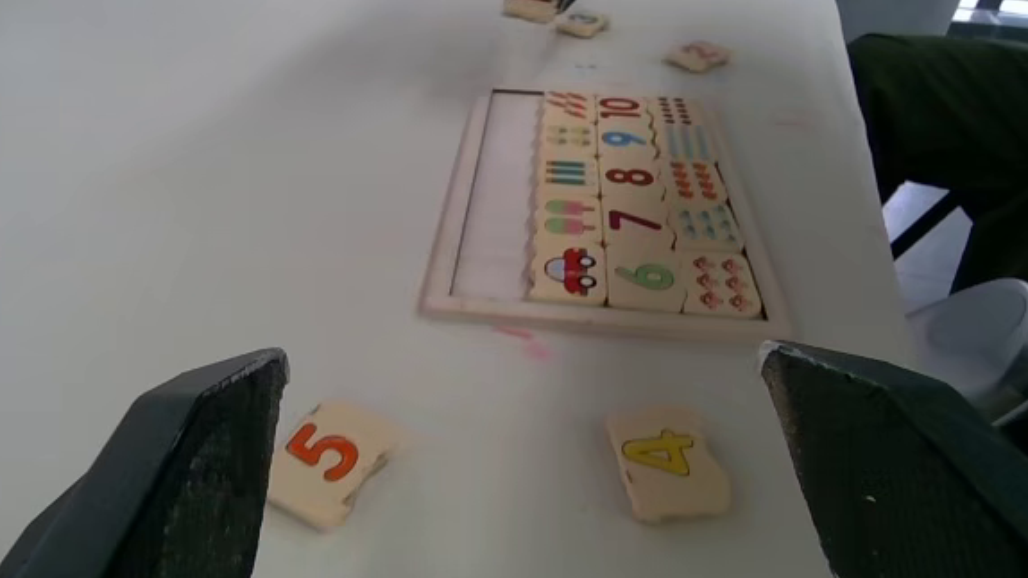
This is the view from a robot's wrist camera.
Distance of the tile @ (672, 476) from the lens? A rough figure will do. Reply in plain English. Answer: Approximately 0.20 metres.
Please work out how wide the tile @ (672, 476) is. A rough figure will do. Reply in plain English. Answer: It's about 0.03 metres across.
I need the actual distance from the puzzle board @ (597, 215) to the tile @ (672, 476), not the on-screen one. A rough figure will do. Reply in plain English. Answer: Just about 0.13 metres.
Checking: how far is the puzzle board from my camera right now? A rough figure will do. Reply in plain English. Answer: Around 0.30 metres.
